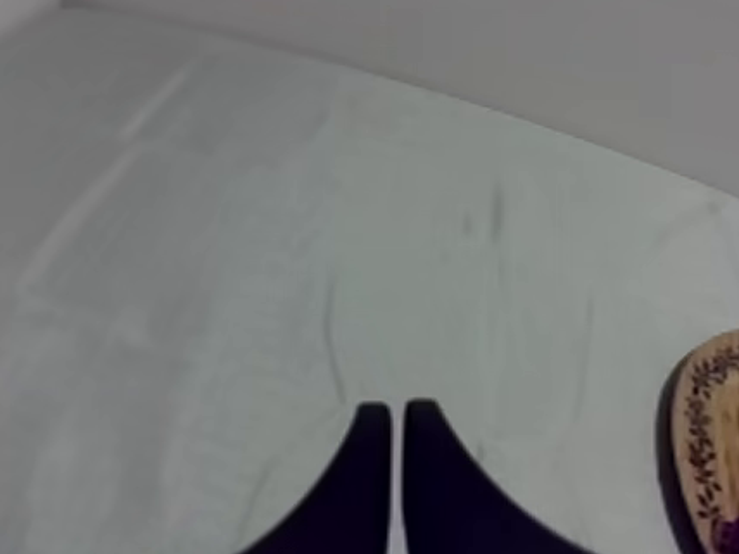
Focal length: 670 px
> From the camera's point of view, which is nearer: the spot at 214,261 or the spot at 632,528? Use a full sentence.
Of the spot at 214,261 and the spot at 632,528, the shallower in depth is the spot at 632,528.
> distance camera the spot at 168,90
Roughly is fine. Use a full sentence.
The distance between the lens and the spot at 168,90 is 55cm.
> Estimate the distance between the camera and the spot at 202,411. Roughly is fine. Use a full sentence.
The spot at 202,411 appears at a camera distance of 33cm.
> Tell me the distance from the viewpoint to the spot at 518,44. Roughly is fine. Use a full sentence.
The spot at 518,44 sits 63cm from the camera.
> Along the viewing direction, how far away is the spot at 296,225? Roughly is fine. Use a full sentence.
Along the camera's viewing axis, the spot at 296,225 is 45cm out.
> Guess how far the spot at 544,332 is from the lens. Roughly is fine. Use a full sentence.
The range from the camera to the spot at 544,332 is 43cm.
